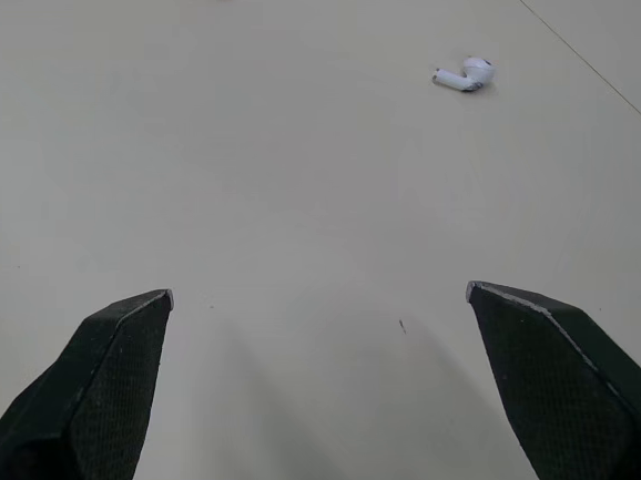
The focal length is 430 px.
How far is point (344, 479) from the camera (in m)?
0.134
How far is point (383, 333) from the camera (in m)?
0.149
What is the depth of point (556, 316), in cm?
7.3
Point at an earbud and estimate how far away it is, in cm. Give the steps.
Pixel: (479, 71)
Edge pixels: (442, 84), (493, 67)
Size in the image = sqrt((493 - 442)^2 + (84 - 67)^2) = 54 px
True size ≈ 2.6 cm
Depth = focal length * true size / size in the image = 430 * 2.6 / 54 = 20.7 cm
